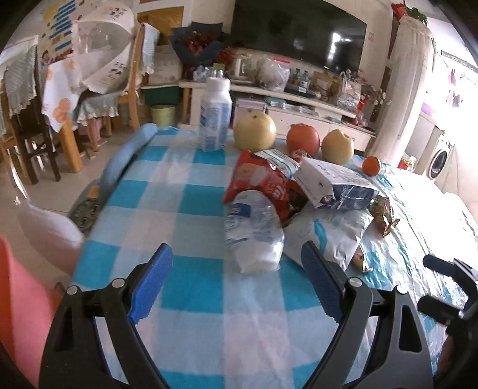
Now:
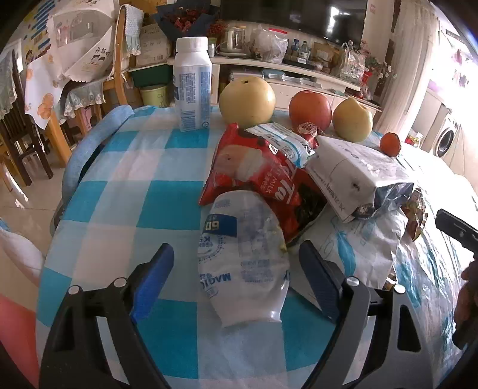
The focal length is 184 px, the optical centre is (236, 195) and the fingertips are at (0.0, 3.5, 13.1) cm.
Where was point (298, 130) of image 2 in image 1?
[292, 155]
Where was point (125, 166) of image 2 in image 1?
[162, 172]
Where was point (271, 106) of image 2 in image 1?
[273, 136]
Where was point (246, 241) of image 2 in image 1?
[256, 220]
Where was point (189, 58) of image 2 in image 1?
[216, 96]
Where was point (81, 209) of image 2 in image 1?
[126, 199]
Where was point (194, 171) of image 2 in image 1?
[217, 180]
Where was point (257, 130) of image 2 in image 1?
[261, 154]
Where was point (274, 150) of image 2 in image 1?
[274, 167]
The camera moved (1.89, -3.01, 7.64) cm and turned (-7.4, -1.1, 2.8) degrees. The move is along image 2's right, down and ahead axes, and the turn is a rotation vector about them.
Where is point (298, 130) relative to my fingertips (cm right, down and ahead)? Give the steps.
Same point in image 1: (292, 155)
Lens distortion: small
Without the rotation = (292, 155) rotated by (7.4, 1.1, -2.8) degrees = (295, 126)
Parallax in y = 126 - 130 = -4 px, too small to triangulate
Depth ≈ 23.0 cm
Right of the camera ≈ 8.5 cm
Down from the camera ≈ -8.9 cm
From the fingertips = (right, down, depth) - fingertips = (8.5, -8.9, 23.0) - (0.0, 3.5, 13.1) = (8.5, -12.4, 9.9) cm
Is that point where the fingertips would close? no
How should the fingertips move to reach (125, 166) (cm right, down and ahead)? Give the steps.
Same point in image 1: (162, 172)
Lens distortion: too large to triangulate
Depth ≈ 18.8 cm
Right of the camera ≈ -13.2 cm
Down from the camera ≈ -3.4 cm
From the fingertips = (right, down, depth) - fingertips = (-13.2, -3.4, 18.8) - (0.0, 3.5, 13.1) = (-13.2, -6.9, 5.7) cm
Is that point where the fingertips would close? no
